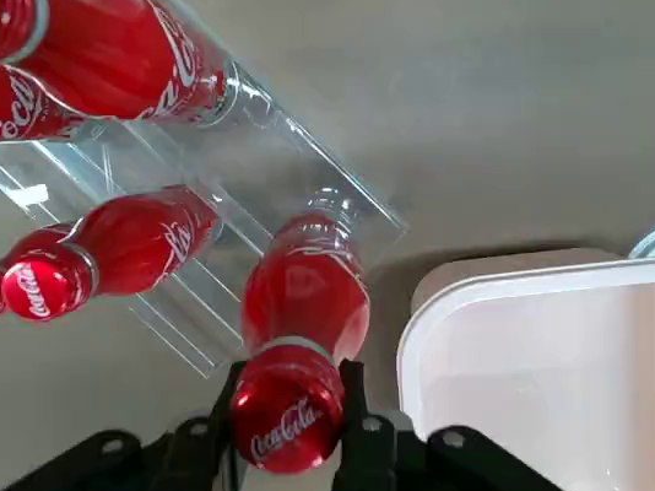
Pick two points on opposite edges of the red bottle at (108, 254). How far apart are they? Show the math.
Physical size ≈ 4.3 cm
Edge pixels: (84, 217), (133, 292)
Size in the image = √((133 − 84)² + (292 − 217)²) = 90 px
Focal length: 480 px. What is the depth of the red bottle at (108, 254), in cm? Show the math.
Depth = focal length × physical size ÷ size in the image = 480 × 4.3 ÷ 90 = 22.9 cm
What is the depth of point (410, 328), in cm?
31.1
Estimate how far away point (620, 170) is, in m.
0.415
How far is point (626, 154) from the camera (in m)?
0.413
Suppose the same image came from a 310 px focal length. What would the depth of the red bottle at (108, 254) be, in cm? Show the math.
Depth = focal length × physical size ÷ size in the image = 310 × 4.3 ÷ 90 = 14.8 cm
